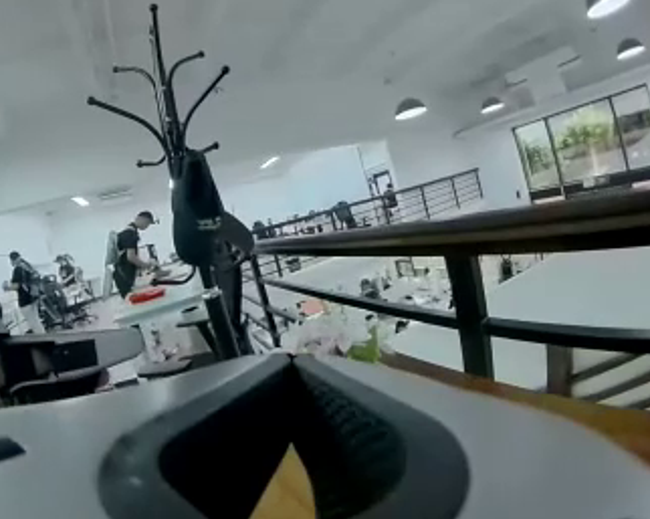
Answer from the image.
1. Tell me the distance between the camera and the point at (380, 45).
Around 13.0 feet.
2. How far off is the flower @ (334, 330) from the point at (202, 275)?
Around 1.4 feet.
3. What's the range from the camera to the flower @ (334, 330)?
Around 1.6 feet.
